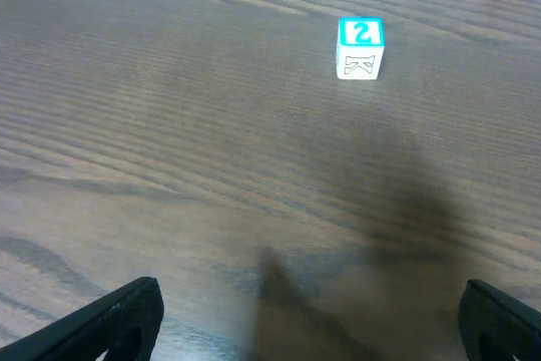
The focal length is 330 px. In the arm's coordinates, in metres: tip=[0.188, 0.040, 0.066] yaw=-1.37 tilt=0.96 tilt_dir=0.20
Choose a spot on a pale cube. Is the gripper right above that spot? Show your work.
Pale cube: pixel (360, 35)
Where the gripper would land: (306, 322)
Error right in the image ≈ 0.034 m
Error up in the image ≈ 0.173 m
Image right, in the arm's axes = (cos(yaw), sin(yaw)) = (cos(-1.37), sin(-1.37)) = (0.199, -0.980)
Image up, in the arm's axes = (-sin(yaw), cos(yaw)) = (0.980, 0.199)
Move = error right × image right + error up × image up = 0.034 × (0.199, -0.980) + 0.173 × (0.980, 0.199) = (0.176, 0.001) m
Goal = tip + move = (0.188, 0.040) + (0.176, 0.001) = (0.364, 0.041) m
Length of the move = √(0.176² + 0.001²) = 0.176 m
Lined up (within 0.02 m)? 0.176 ≥ 0.02, so no
